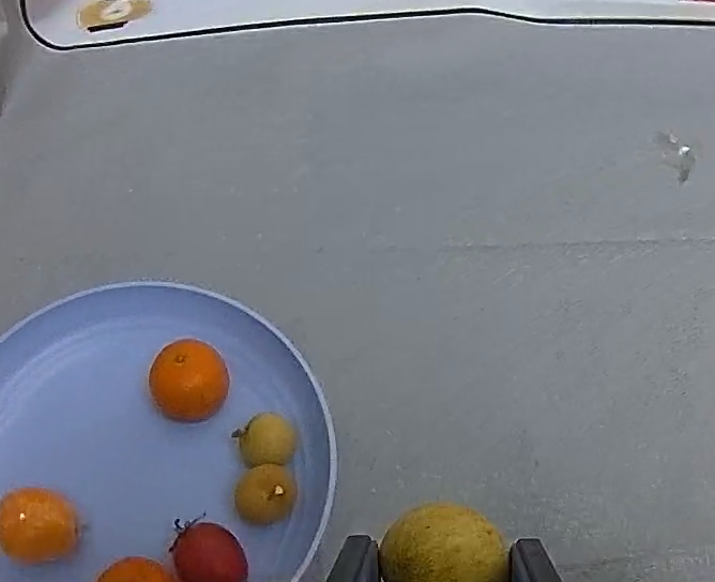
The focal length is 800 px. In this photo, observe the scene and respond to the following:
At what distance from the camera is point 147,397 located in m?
0.384

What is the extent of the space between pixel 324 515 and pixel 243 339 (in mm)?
103

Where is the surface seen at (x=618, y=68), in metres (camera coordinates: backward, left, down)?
(-0.532, -0.182, -0.162)

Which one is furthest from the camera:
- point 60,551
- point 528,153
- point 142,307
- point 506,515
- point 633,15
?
point 633,15

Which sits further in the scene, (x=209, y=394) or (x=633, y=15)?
(x=633, y=15)

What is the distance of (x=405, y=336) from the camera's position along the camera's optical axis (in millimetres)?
415

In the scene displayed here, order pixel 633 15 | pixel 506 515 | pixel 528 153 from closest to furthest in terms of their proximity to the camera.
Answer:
1. pixel 506 515
2. pixel 528 153
3. pixel 633 15

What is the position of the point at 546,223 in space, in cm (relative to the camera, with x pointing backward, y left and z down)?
(-45.6, -11.0, -4.0)

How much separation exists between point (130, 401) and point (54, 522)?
7.8 centimetres

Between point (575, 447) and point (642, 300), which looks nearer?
point (575, 447)

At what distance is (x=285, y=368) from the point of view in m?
0.377

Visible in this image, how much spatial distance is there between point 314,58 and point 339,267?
183 millimetres

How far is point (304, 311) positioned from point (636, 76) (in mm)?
296

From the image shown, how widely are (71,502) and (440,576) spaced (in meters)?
0.277

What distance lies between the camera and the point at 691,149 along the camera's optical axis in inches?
19.27

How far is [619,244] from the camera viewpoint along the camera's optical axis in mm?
447

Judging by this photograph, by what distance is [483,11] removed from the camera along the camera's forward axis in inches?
22.27

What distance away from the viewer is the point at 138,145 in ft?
1.635

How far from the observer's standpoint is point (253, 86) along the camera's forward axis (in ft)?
1.738

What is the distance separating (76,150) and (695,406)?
1.335 ft

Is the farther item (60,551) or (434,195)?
(434,195)

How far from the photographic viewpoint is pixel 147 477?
1.184 feet

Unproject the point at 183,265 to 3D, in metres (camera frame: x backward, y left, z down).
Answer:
(-0.443, 0.098, -0.015)
